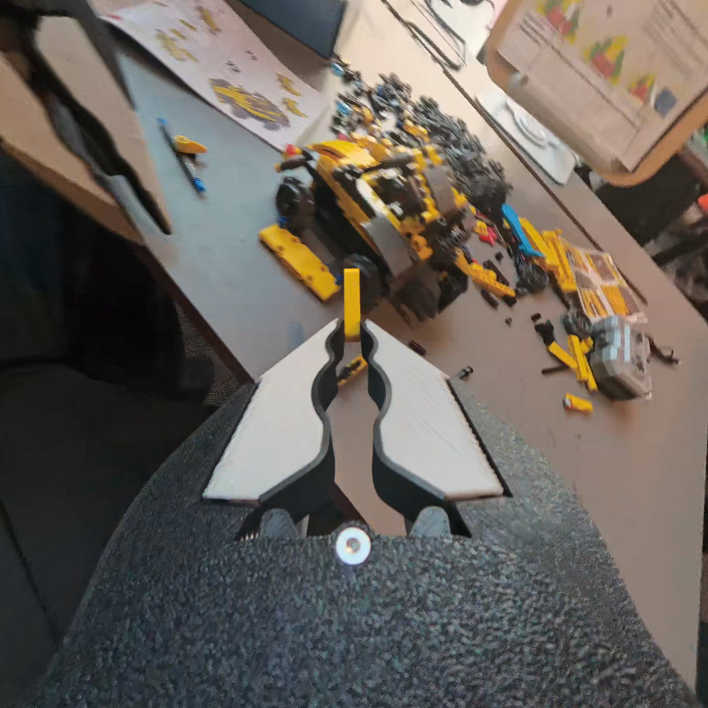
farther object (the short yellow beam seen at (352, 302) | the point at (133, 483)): the point at (133, 483)
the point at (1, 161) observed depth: 29.8 cm
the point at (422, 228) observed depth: 21.5 cm
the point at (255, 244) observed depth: 23.5 cm
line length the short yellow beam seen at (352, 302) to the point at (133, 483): 21.8 cm
